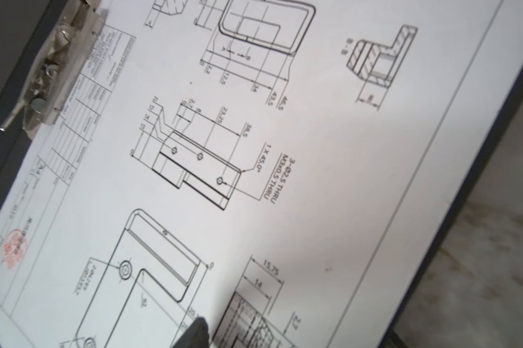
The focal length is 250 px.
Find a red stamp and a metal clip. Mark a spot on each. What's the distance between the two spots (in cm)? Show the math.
Red stamp: at (15, 241), depth: about 16.4 cm
Metal clip: at (68, 44), depth: about 16.5 cm
Difference in the image plane: about 12.5 cm
Depth difference = 16.5 - 16.4 = 0.1 cm
Straight-line distance = sqrt(difference in the image plane^2 + depth difference^2) = sqrt(12.5^2 + 0.1^2) = 12.5 cm
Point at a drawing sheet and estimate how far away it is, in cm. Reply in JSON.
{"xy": [239, 180], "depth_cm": 10.6}
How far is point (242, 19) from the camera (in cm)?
11.8
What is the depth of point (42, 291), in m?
0.146
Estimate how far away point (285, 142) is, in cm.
10.1
